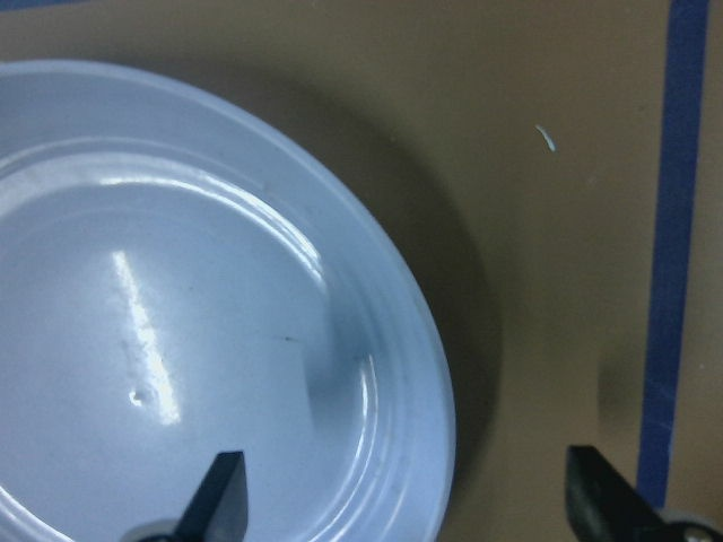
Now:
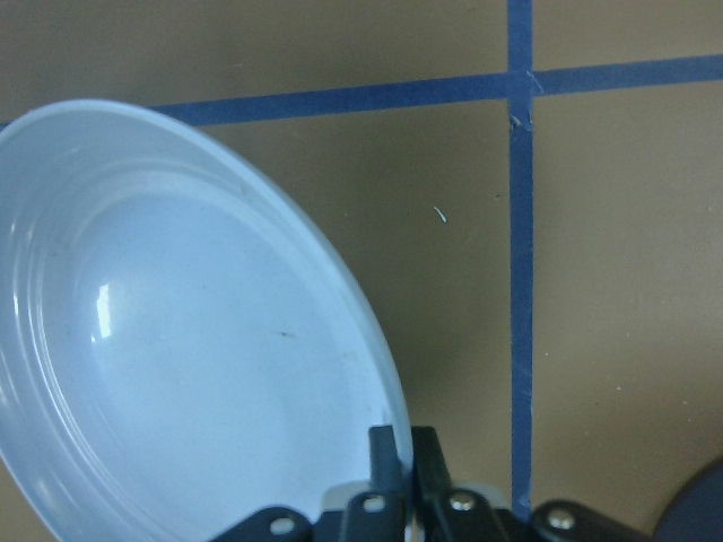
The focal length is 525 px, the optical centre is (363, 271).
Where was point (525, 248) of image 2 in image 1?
[682, 196]
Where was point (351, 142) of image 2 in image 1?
[407, 16]
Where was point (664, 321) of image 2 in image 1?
out of view
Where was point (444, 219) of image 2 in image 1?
[552, 146]
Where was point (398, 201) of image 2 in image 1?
[478, 115]
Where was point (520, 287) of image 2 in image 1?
[668, 259]
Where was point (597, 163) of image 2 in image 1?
out of view
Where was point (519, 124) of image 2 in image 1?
out of view
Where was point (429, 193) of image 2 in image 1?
[531, 102]
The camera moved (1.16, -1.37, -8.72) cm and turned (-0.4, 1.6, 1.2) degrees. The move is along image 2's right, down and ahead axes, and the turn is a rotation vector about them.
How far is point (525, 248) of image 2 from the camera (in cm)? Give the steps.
Match in image 1: (682, 196)
Lens distortion: small
Corrected for the turn = (682, 196) rotated by (0.4, -1.6, -1.2) degrees = (661, 187)
Shift in x = 661 - 525 = 136 px
Pixels from centre = 661 - 363 = 298 px
Depth = (focal length × move right - pixels from centre × move ahead) / shift = (525 × 1.16 - 298 × (-8.72)) / 136 = (609 - (-2598.56)) / 136 = 3207.56 / 136 = 23.6 cm
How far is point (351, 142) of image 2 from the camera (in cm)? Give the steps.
Match in image 1: (407, 16)
Lens distortion: small
Corrected for the turn = (407, 16) rotated by (0.4, -1.6, -1.2) degrees = (387, 11)
Shift in y = 11 - 142 = -131 px
Pixels from centre = 11 - 271 = -260 px
Depth = (focal length × move down - pixels from centre × move ahead) / shift = (525 × (-1.37) - (-260) × (-8.72)) / (-131) = (-719.25 - 2267.2) / (-131) = -2986.45 / (-131) = 22.8 cm
